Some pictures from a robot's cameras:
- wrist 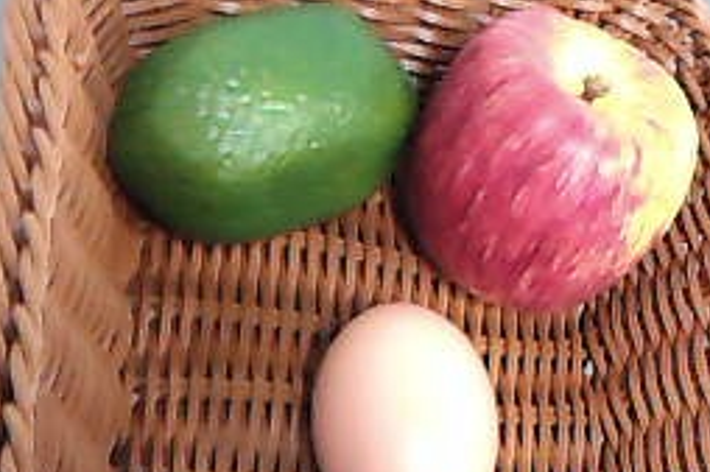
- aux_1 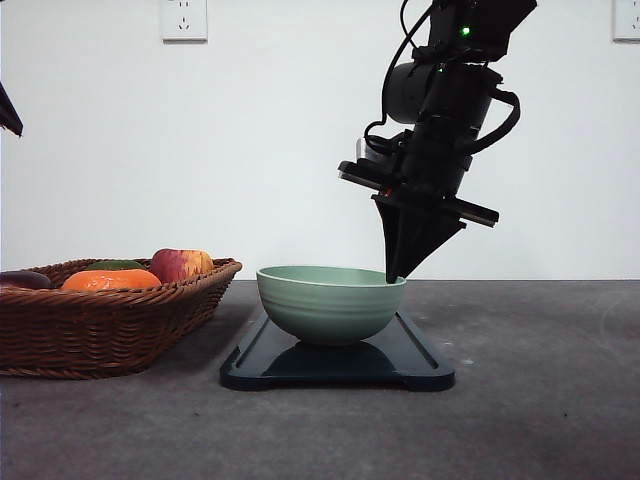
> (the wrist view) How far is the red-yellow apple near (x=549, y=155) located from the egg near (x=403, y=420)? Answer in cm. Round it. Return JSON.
{"value_cm": 7}
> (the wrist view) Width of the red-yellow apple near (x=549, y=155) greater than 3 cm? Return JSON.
{"value": true}
